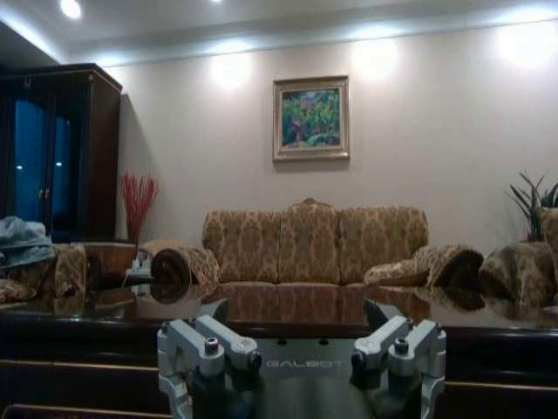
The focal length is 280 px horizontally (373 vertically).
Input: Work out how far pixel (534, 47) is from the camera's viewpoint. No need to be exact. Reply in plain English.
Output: From where the picture was taken, pixel (534, 47) is about 109in away.
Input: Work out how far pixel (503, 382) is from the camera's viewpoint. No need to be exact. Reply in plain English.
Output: From where the picture was taken, pixel (503, 382) is about 26in away.
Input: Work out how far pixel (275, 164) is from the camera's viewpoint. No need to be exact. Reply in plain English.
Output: From where the picture was taken, pixel (275, 164) is about 120in away.
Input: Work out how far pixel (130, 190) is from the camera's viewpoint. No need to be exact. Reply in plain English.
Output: From where the picture was taken, pixel (130, 190) is about 118in away.
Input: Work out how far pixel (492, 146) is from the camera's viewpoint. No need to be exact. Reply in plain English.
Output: From where the picture was taken, pixel (492, 146) is about 108in away.
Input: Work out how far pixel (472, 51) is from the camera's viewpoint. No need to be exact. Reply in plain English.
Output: From where the picture was taken, pixel (472, 51) is about 112in away.
